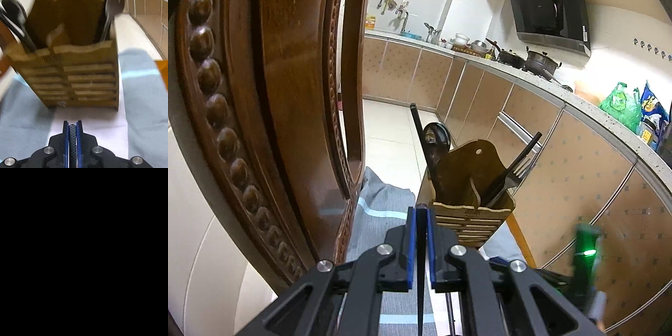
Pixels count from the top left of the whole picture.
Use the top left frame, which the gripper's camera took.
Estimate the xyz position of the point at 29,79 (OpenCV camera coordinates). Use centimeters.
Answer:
(-8.2, -0.8, 18.4)

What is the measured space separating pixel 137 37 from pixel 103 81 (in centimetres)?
126.3

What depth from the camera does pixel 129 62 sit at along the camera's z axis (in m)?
0.273

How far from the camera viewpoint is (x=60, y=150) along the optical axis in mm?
74

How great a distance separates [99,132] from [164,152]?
105mm

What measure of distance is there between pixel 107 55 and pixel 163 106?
0.445 feet

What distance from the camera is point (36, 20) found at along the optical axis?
6.67 inches

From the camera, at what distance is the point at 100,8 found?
147 mm

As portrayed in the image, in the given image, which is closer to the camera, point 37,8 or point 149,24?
point 37,8

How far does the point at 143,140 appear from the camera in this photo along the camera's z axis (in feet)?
0.514

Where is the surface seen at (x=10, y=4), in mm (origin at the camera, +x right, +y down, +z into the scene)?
(-105, -120, 141)

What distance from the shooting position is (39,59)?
0.149 meters

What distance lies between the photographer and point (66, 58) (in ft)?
0.471

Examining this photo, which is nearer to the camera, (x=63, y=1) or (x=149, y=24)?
(x=63, y=1)

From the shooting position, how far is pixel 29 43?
0.182 meters

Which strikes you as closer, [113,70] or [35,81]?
[113,70]

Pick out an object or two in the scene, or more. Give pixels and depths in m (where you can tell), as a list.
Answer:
- slatted wooden utensil holder [75,79]: 0.172 m
- black textured chopstick [72,157]
- white paper [89,123]: 0.201 m
